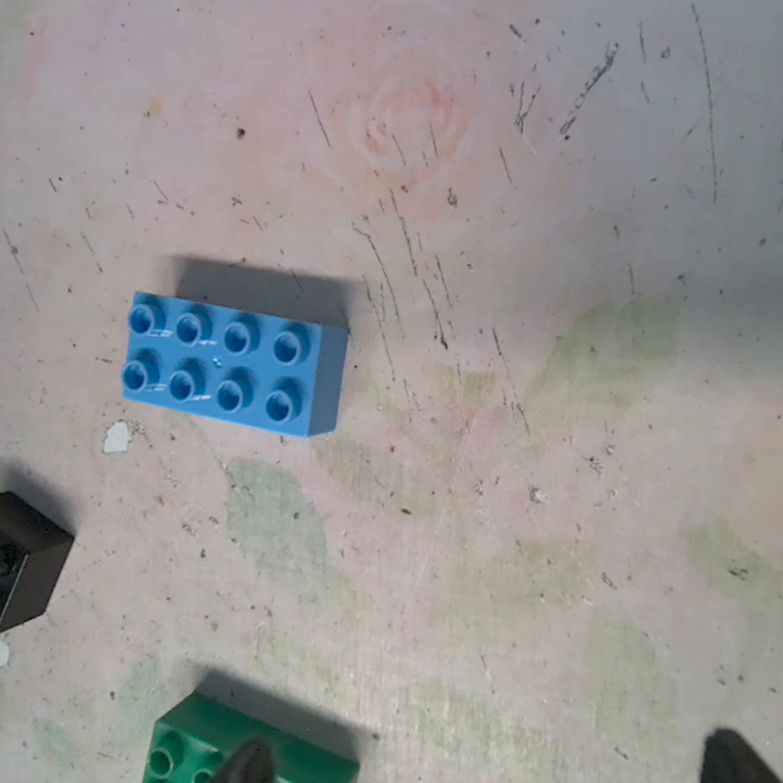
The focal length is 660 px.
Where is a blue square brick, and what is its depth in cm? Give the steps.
Pixel: (213, 362)
Edges: (128, 347), (339, 386)
Apparent size = sqrt((339 - 128)^2 + (386 - 347)^2) = 215 px
Actual size ≈ 6.9 cm
Depth = focal length * actual size / apparent size = 660 * 6.9 / 215 = 21.2 cm
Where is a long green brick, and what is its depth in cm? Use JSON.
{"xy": [200, 728], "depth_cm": 21.2}
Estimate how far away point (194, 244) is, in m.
0.23
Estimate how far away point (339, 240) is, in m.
0.21
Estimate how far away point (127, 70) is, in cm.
23.1
